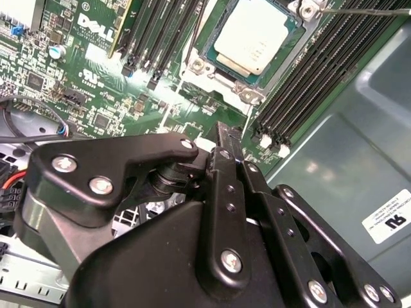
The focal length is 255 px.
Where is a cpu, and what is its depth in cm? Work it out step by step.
Pixel: (257, 38)
Opposite edges: (226, 21), (276, 52)
Span in the image = sqrt((276 - 226)^2 + (52 - 21)^2) = 59 px
Actual span ≈ 4.3 cm
Depth = focal length * actual span / span in the image = 255 * 4.3 / 59 = 18.6 cm
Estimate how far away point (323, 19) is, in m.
0.18
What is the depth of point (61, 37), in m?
0.18
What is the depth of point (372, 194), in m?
0.15
